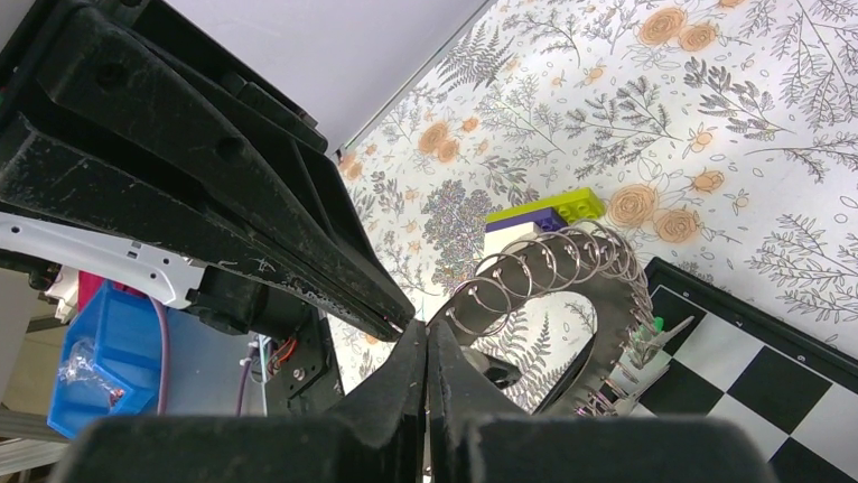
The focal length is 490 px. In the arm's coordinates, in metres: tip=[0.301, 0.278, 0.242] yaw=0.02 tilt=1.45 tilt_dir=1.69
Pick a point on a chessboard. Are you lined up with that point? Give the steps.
Chessboard: pixel (754, 375)
Spot straight below the gripper: (661, 444)
Error right in the image ≈ 0.064 m
Error up in the image ≈ 0.026 m
Image right, in the arm's axes = (cos(yaw), sin(yaw)) = (cos(0.02), sin(0.02)) = (1.000, 0.020)
Image up, in the arm's axes = (-sin(yaw), cos(yaw)) = (-0.020, 1.000)
Move = error right × image right + error up × image up = 0.064 × (1.000, 0.020) + 0.026 × (-0.020, 1.000) = (0.063, 0.027) m
New position = tip + move = (0.301, 0.278) + (0.063, 0.027) = (0.364, 0.305) m
Length of the move = √(0.063² + 0.027²) = 0.069 m
Lined up (within 0.02 m)? 0.069 ≥ 0.02, so no
